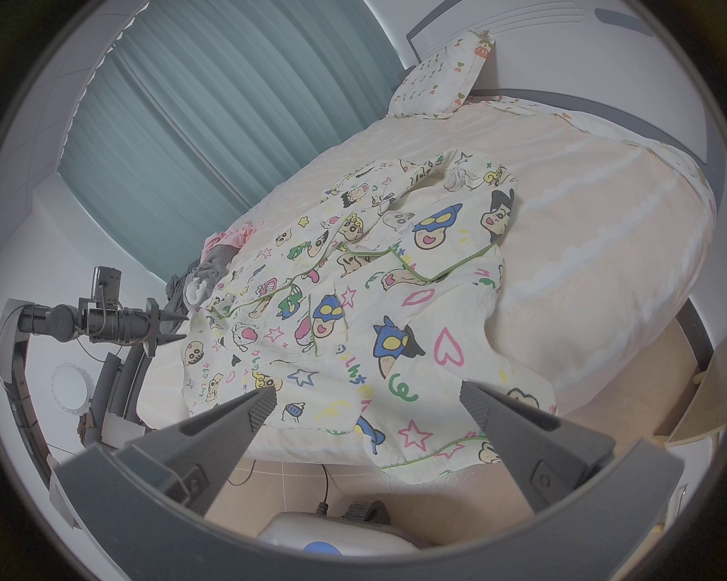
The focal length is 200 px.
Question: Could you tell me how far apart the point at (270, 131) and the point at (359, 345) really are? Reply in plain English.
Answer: Estimated: 1.651 m.

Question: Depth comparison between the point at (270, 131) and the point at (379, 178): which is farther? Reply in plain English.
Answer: That's the point at (270, 131).

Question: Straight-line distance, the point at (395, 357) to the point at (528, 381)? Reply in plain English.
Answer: Close to 0.085 m.

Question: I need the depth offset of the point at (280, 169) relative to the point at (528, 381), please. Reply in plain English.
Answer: 1.205 m farther.

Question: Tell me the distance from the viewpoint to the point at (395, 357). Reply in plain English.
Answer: Around 0.133 m.

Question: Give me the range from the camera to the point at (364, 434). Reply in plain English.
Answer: I'd say 0.116 m.

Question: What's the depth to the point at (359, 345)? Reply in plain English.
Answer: Approximately 0.153 m.

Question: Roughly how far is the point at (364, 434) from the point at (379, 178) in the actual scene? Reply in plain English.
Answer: Straight line: 0.345 m.

